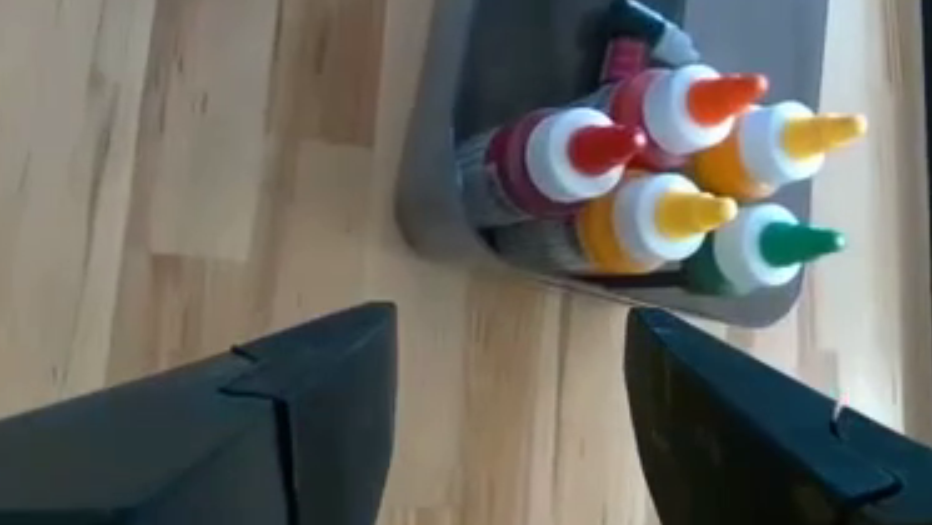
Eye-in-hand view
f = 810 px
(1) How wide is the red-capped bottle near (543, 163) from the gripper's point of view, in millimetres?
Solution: Roughly 33 millimetres.
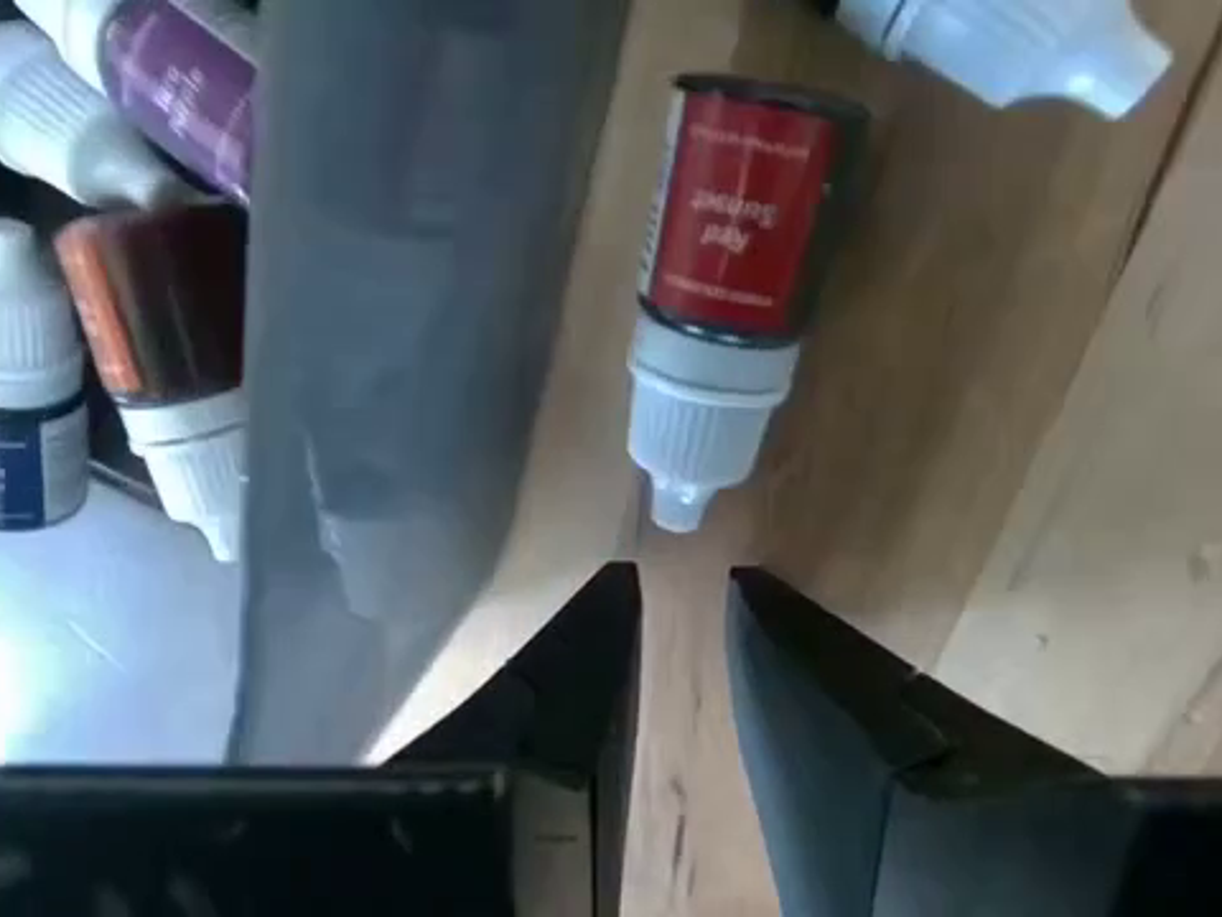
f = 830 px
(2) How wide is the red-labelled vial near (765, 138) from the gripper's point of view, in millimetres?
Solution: Roughly 17 millimetres.
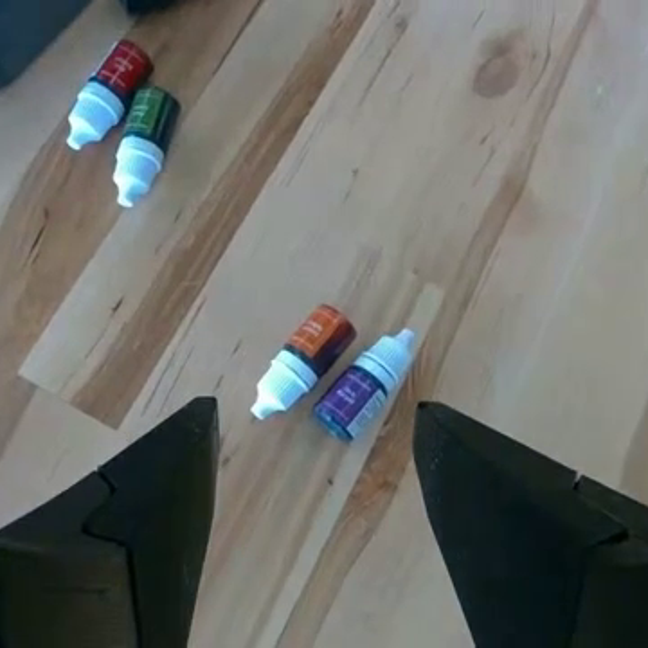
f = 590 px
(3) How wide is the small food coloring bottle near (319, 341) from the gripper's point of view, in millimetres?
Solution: Roughly 17 millimetres.
